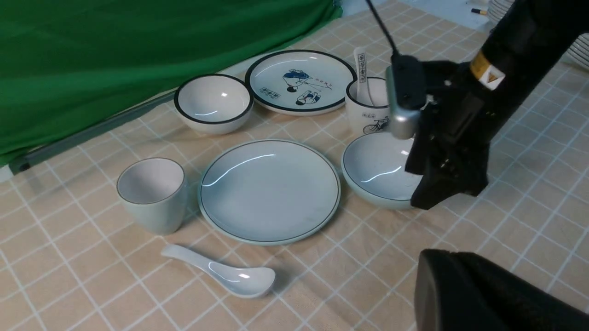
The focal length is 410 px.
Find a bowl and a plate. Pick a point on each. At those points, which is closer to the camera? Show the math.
Bowl: pixel (213, 98), depth ≈ 63.5 cm
Plate: pixel (270, 187), depth ≈ 54.4 cm
Compare the depths: 54.4 < 63.5
Closer to the camera: plate
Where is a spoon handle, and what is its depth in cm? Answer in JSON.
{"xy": [175, 252], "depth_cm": 46.5}
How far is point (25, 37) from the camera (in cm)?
53.2
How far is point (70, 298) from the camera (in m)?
0.438
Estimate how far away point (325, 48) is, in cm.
80.9
